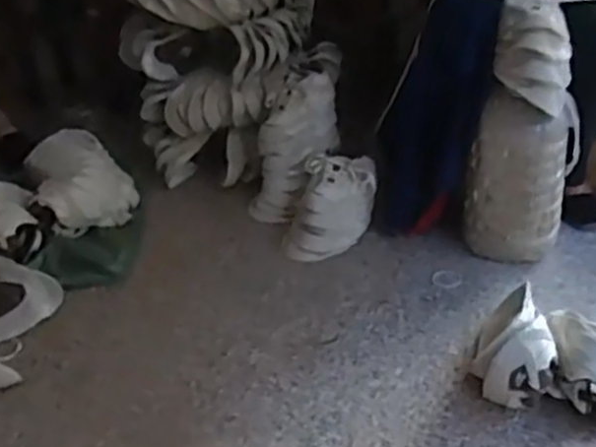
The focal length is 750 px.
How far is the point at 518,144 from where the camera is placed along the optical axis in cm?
137.0

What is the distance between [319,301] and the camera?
1.376 m

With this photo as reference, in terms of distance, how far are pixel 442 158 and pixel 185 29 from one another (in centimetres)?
76.1

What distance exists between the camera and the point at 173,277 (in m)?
1.451

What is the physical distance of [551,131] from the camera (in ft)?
4.444

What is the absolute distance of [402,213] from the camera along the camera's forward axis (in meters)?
1.595

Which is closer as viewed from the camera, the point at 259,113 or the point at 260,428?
the point at 260,428

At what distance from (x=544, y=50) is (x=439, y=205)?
366 mm

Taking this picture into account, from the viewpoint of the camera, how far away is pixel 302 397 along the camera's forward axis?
118.2 cm

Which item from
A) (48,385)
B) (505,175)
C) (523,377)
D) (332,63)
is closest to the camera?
(523,377)

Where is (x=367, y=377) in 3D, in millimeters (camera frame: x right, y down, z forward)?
(113, 249, 1218)

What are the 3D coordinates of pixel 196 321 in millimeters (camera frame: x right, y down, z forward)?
(-180, 174, 1335)

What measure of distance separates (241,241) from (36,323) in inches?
17.23

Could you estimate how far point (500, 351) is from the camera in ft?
3.630

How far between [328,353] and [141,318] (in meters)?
0.350

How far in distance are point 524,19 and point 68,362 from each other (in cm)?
97.9

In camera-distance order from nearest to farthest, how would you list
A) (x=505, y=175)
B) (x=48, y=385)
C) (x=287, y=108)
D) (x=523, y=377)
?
1. (x=523, y=377)
2. (x=48, y=385)
3. (x=505, y=175)
4. (x=287, y=108)

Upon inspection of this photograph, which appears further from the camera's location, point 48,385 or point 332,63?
point 332,63

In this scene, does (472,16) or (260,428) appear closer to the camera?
(260,428)

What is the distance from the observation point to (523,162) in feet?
4.521

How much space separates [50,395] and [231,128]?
81.1cm

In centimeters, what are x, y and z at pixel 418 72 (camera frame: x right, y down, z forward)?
(25.8, -32.5, 162.3)

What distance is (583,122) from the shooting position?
4.826 ft
